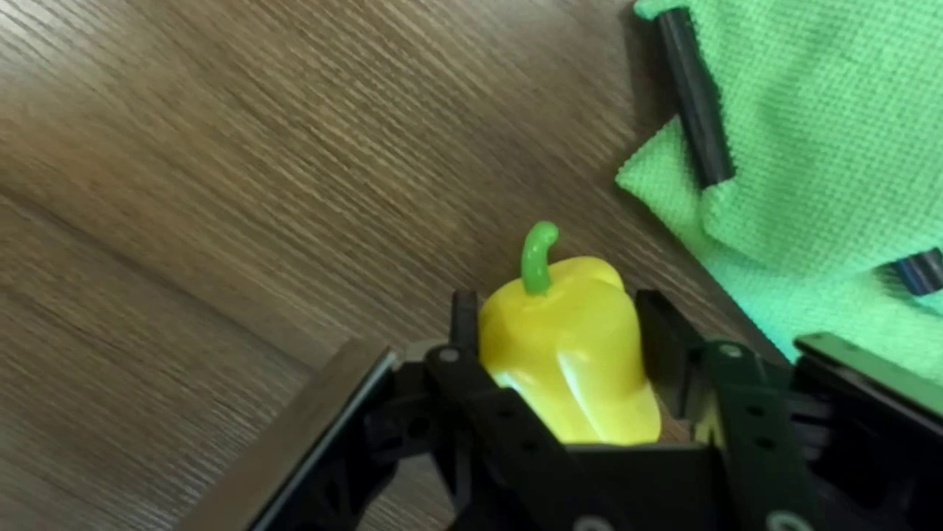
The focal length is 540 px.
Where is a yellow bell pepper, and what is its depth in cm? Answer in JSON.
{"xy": [570, 355], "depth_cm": 14.3}
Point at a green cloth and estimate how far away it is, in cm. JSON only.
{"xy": [826, 163], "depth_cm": 13.4}
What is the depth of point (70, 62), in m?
0.17
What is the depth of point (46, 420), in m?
0.20
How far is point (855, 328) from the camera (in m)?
0.16
